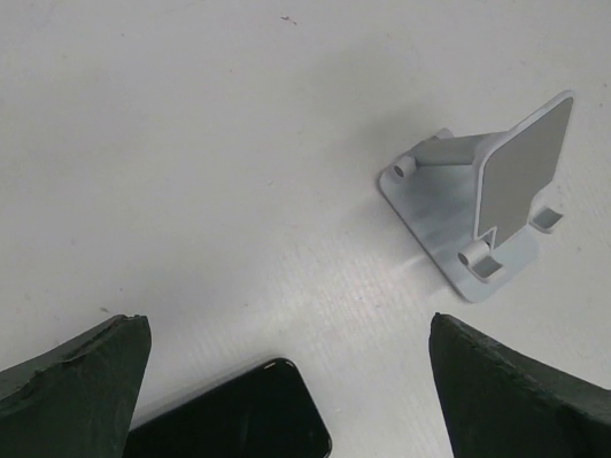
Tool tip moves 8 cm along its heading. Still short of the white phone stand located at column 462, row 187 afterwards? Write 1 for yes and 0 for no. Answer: 1
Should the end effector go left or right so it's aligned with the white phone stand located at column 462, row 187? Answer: Right
